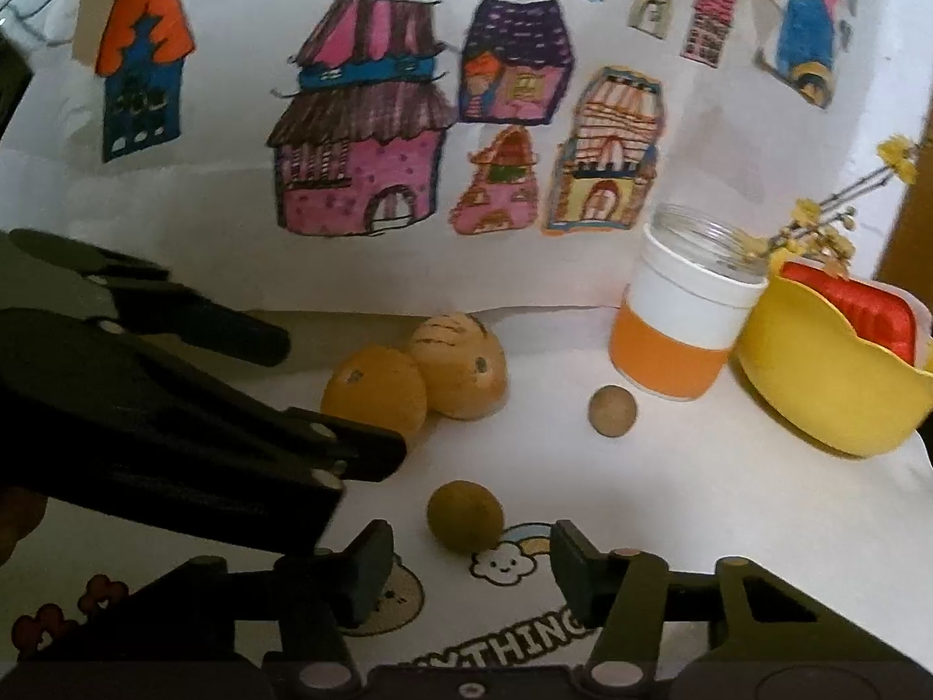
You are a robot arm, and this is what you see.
Prompt: With pixel rows counted downward from the top edge, which has the smaller row number, the small round brown fruit at pixel (464, 516) or the orange-and-white jar?
Response: The orange-and-white jar

Prompt: Which half of the photo, right or left, would you crop off to keep the orange-and-white jar?
Response: Left

Prompt: Which side edge of the image does the small round brown fruit at pixel (464, 516) fail to be nearer to than the orange-and-white jar, left or right?
Response: Right

Prompt: Going by the picture, should the yellow bowl at pixel (845, 389) be shifted right or left to make it more off-centre?
Response: Right

Prompt: Which one would leave less free room on a small plate if set down on it, the small round brown fruit at pixel (464, 516) or the orange-and-white jar?
Response: The orange-and-white jar

